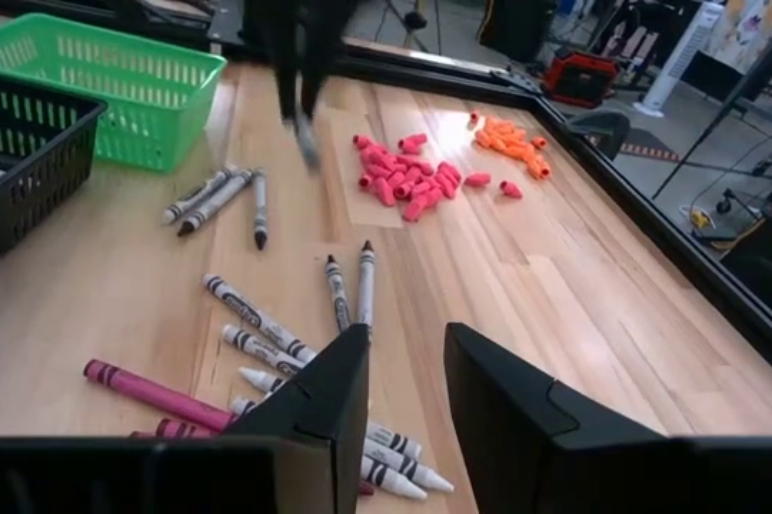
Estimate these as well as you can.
- hand lateral shift for the maroon crayon seen at (165,399) (cm; positive means right): -9.7
- fingertip move to the green tray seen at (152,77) (cm; count right and down and forward as positive): (-19.1, -6.2, +31.7)
- Euclidean distance to the silvery crayon seen at (225,293) from fingertips (cm): 16.6
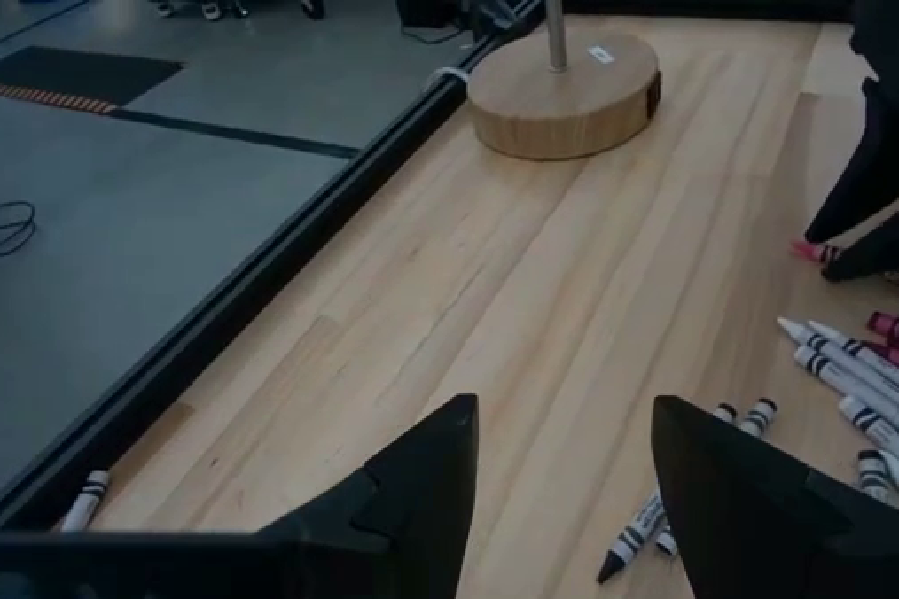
- hand lateral shift for the silvery-grey crayon seen at (75,514) (cm; count right as positive): -20.8
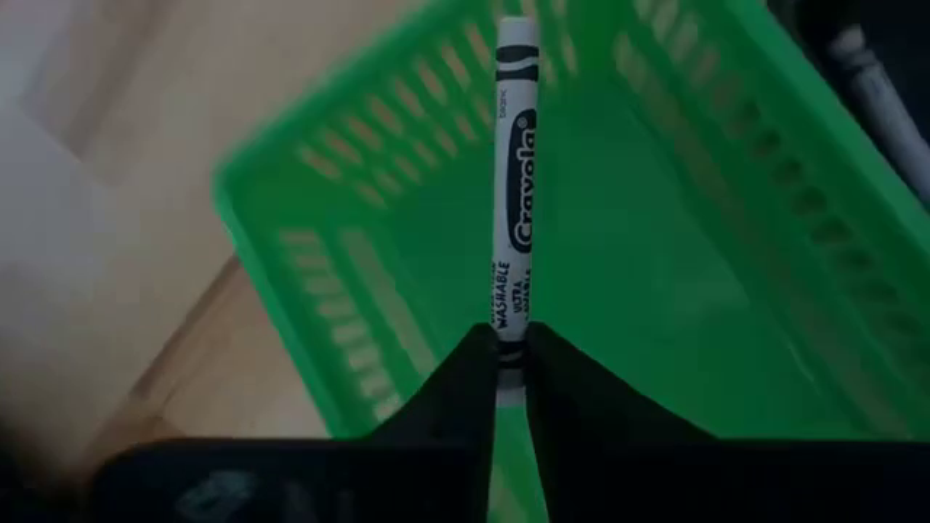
- hand lateral shift for the green tray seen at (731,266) (cm; use signs: + is right): +6.9
